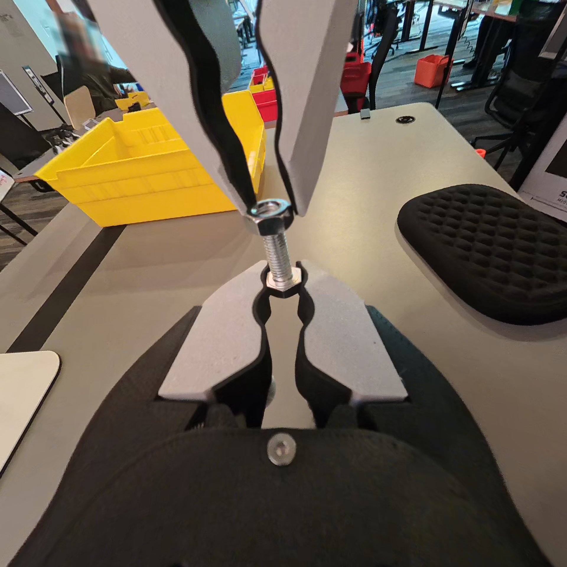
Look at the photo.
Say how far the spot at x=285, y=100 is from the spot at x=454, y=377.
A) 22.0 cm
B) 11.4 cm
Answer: A
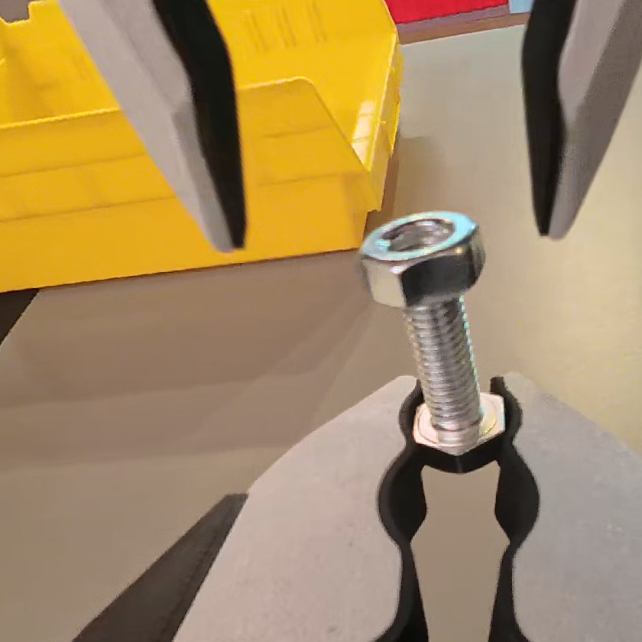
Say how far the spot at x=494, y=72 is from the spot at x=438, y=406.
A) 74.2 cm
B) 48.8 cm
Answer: B
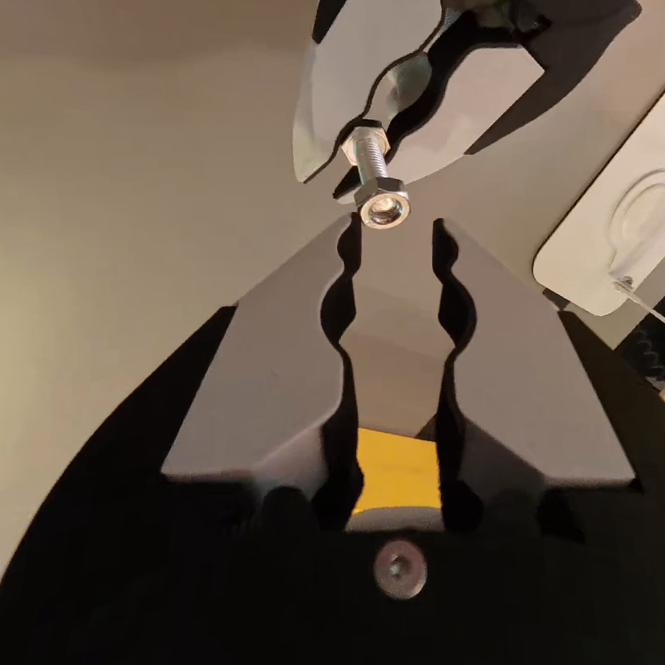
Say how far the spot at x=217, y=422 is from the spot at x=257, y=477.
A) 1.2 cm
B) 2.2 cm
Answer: A
